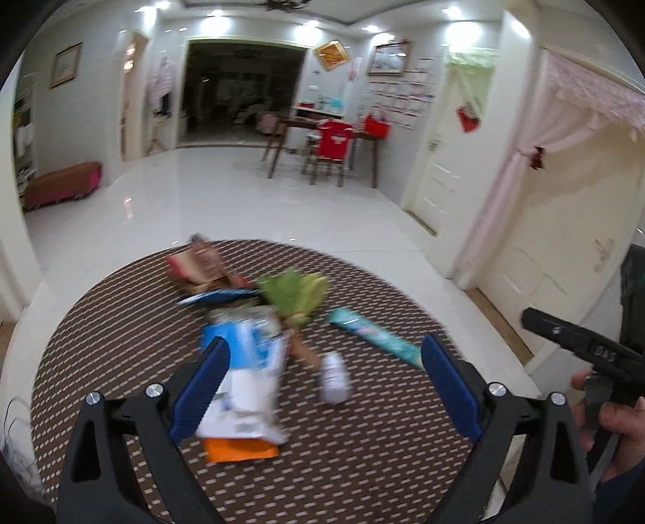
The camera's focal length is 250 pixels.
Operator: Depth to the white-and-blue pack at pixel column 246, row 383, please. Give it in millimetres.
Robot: 185 mm
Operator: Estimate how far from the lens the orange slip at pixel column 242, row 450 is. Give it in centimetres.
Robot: 15.5 cm
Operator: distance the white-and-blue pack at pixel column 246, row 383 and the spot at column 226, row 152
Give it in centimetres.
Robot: 431.4 cm
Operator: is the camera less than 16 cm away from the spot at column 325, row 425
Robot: no
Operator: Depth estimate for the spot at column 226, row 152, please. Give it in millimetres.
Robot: 3616 mm
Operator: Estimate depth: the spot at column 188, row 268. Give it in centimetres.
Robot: 27.7 cm
